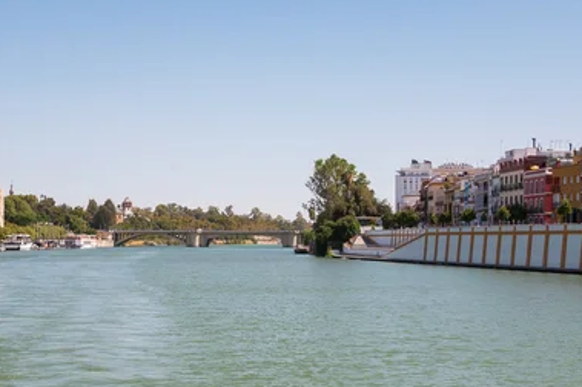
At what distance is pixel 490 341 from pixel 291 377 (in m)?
9.69

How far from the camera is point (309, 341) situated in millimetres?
31259

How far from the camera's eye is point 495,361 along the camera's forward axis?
2647 cm

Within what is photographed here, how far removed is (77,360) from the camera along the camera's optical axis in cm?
2606

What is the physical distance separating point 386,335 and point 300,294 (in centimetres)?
2379

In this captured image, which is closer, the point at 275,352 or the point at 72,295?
the point at 275,352

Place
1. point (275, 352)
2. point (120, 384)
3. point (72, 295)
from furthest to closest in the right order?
point (72, 295), point (275, 352), point (120, 384)

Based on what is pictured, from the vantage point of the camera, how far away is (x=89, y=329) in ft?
113

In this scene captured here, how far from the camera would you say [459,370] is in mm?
24635

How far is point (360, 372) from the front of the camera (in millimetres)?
24341

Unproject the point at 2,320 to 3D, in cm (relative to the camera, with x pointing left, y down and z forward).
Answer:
(1084, 476, 3773)

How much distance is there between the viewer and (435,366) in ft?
83.5

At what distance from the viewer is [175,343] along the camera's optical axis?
30431 millimetres

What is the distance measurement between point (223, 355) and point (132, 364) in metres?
3.01

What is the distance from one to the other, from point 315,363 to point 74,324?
506 inches

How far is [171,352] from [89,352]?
88.1 inches

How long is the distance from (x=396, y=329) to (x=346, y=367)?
10258 mm

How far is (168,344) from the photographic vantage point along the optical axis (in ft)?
98.5

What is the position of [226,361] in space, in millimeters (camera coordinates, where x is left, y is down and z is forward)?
(1676, 4371, 26269)

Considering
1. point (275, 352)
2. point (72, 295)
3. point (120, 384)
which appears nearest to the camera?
point (120, 384)

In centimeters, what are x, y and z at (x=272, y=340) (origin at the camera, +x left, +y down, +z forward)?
(58, 458, 3160)

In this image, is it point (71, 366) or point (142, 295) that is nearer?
point (71, 366)
